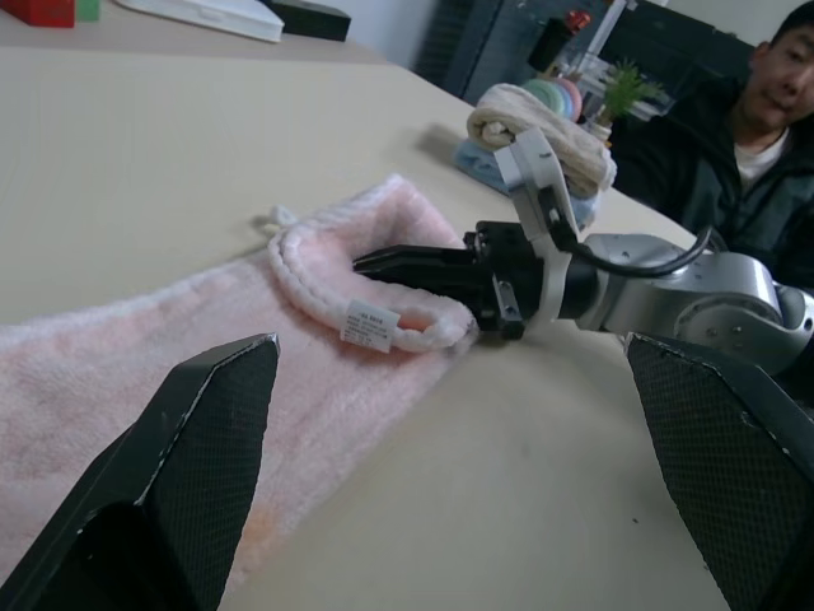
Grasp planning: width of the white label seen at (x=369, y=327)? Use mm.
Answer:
~22 mm
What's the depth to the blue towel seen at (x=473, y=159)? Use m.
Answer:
~0.543 m
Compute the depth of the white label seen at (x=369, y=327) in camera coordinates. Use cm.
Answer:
~23.3 cm
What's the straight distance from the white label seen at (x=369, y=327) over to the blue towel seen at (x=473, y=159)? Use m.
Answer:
~0.364 m
